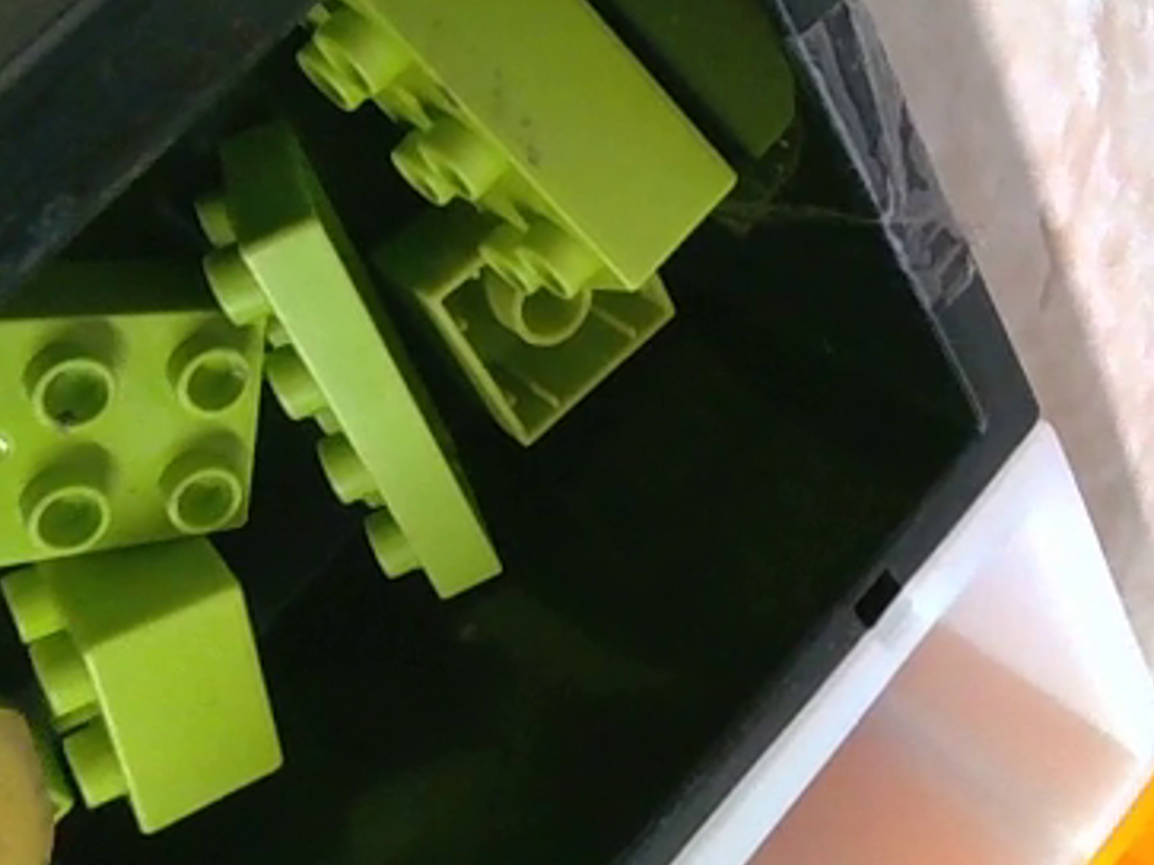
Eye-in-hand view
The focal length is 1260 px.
To get to the lime green lego seen at (141, 637) in this view, which way must the lime brick seen at (459, 30) slide, left or right?
=> left
Image question: is the lime green lego seen at (141, 637) up or down from the lime brick seen at (459, 30)?
=> down
